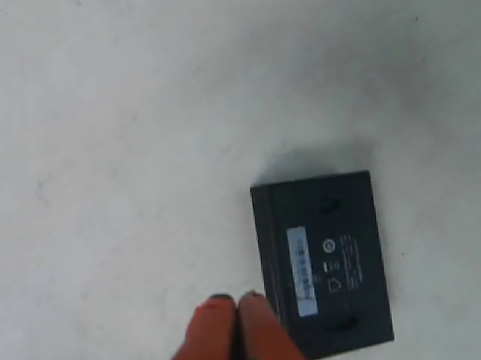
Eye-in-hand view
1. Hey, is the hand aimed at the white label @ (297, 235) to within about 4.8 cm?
Yes.
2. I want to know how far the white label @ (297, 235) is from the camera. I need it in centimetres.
Roughly 21.5 cm.
